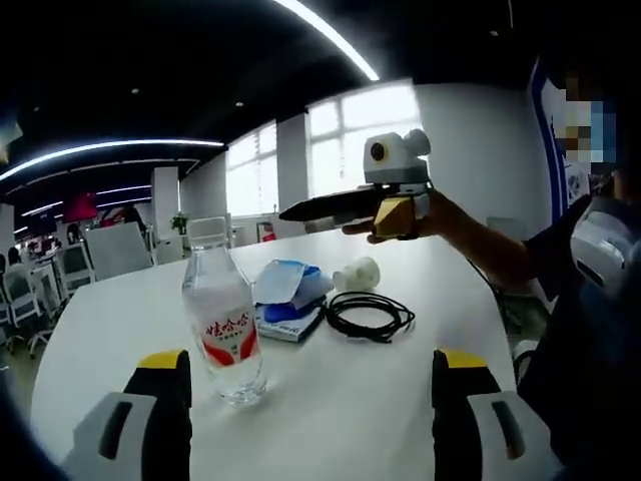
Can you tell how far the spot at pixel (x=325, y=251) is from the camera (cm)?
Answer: 92.4 centimeters
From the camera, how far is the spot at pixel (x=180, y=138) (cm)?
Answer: 307.7 centimeters
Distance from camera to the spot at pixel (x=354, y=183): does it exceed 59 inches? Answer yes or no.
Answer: yes
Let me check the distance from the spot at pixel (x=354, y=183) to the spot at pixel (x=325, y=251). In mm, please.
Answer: 2107 millimeters
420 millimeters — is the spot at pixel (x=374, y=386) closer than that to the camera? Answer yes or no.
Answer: yes
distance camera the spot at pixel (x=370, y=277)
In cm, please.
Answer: 43.8 centimeters
